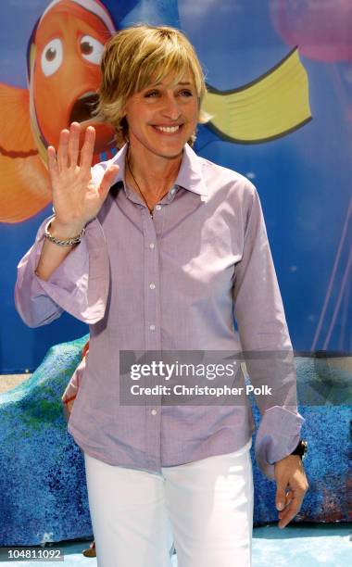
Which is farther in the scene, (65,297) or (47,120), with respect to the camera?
(47,120)

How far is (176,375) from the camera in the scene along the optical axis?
173cm

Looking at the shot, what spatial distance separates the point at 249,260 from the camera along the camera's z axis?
1.81 meters

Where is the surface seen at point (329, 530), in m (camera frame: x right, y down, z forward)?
(0.66, 1.06, 3.47)

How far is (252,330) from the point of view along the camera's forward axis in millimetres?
1834

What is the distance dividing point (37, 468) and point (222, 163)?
1514mm

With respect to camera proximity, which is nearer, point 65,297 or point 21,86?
point 65,297

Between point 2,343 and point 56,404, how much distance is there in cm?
37

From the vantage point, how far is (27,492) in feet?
10.9

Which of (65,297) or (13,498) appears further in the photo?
(13,498)

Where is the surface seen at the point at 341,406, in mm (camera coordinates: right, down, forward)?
(714, 530, 3490)

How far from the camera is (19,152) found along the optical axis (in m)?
3.46

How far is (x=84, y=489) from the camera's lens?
132 inches

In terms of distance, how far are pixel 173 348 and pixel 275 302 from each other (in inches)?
10.3

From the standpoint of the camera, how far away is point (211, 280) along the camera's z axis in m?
1.73

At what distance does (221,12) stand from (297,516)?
7.18 feet

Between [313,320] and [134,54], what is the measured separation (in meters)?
2.08

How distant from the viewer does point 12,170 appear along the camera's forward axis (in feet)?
11.4

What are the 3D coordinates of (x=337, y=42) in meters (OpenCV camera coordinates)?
(0.71, -1.06, 3.54)

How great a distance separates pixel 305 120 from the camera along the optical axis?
3.56 meters

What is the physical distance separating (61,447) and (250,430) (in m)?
1.71
